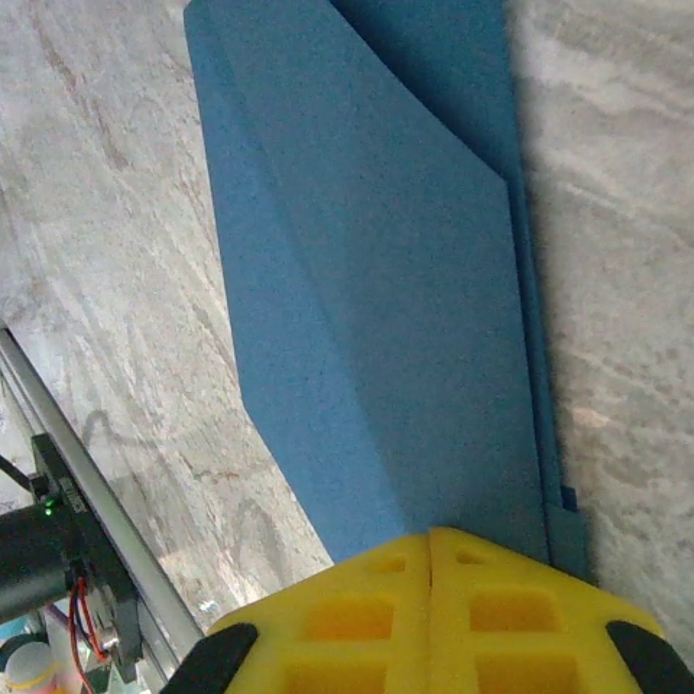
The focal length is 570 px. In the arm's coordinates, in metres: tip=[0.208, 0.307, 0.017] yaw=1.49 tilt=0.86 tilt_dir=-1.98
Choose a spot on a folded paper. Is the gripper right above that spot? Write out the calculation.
Folded paper: pixel (373, 289)
Going straight down, the gripper lands at: (447, 553)
Gap right in the picture ≈ -0.012 m
Gap up in the picture ≈ 0.045 m
Picture right, in the arm's axes = (cos(yaw), sin(yaw)) = (cos(1.49), sin(1.49)) = (0.081, 0.997)
Picture up, in the arm's axes = (-sin(yaw), cos(yaw)) = (-0.997, 0.081)
Move = gap right × picture right + gap up × picture up = -0.012 × (0.081, 0.997) + 0.045 × (-0.997, 0.081) = (-0.046, -0.008) m
Target = tip + move = (0.208, 0.307) + (-0.046, -0.008) = (0.162, 0.299) m
Distance to move = √((-0.046)² + (-0.008)²) = 0.047 m
Lined up (within 0.02 m)? 0.047 ≥ 0.02, so no
